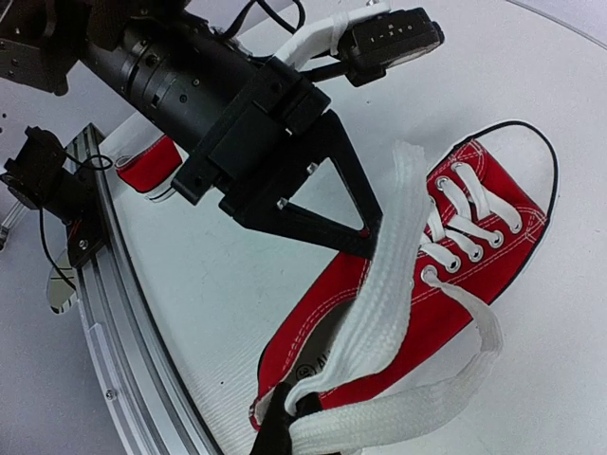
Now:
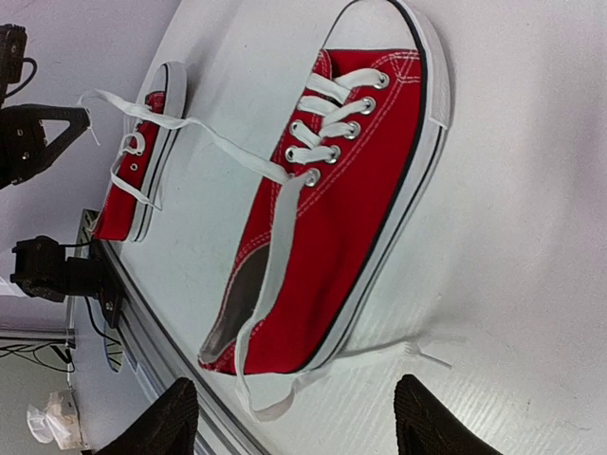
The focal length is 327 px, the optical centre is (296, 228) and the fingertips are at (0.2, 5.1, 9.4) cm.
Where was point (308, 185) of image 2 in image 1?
[425, 281]
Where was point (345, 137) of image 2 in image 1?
[469, 257]
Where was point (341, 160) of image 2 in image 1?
[458, 275]
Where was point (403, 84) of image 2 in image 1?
[525, 239]
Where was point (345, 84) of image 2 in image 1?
[490, 204]
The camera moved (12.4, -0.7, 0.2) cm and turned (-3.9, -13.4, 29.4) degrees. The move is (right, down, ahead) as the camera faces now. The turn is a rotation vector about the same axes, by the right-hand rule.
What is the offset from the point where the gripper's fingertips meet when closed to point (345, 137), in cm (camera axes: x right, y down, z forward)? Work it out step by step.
In image 1: (469, 257)
Lens distortion: too large to triangulate
Depth by eye ≈ 15.8 cm
Right of the camera = (x − centre x) × depth / focal length = (345 − 296) × 15.8 / 327 = 2.4 cm
Down from the camera = (y − centre y) × depth / focal length = (137 − 228) × 15.8 / 327 = -4.4 cm
Offset = (right, down, depth) − fingertips = (2.4, -4.4, 15.8) − (0.2, 5.1, 9.4) = (2.2, -9.5, 6.4) cm
Between the fingers? no
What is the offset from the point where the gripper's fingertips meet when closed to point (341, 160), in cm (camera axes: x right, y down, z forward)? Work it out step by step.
In image 1: (458, 275)
Lens distortion: too large to triangulate
Depth by eye ≈ 15.6 cm
Right of the camera = (x − centre x) × depth / focal length = (341 − 296) × 15.6 / 327 = 2.1 cm
Down from the camera = (y − centre y) × depth / focal length = (160 − 228) × 15.6 / 327 = -3.2 cm
Offset = (right, down, depth) − fingertips = (2.1, -3.2, 15.6) − (0.2, 5.1, 9.4) = (1.9, -8.3, 6.2) cm
Between the fingers? no
